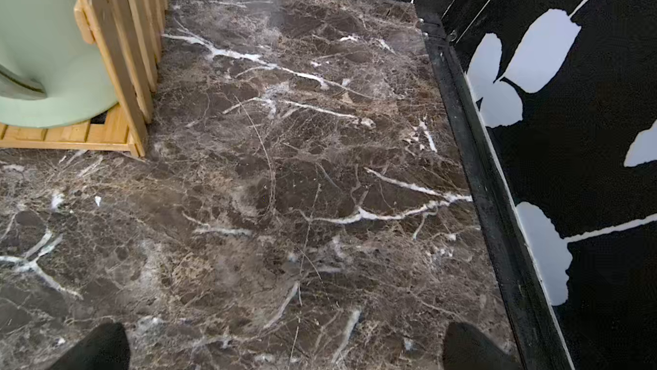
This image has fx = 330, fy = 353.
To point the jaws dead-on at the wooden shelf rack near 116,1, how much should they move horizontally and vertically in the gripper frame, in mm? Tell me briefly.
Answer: You'd move 109 millimetres left and 73 millimetres up.
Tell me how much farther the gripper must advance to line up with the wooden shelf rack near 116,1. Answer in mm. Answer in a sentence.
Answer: The gripper's remaining advance to be level with the wooden shelf rack near 116,1 is 166 millimetres.
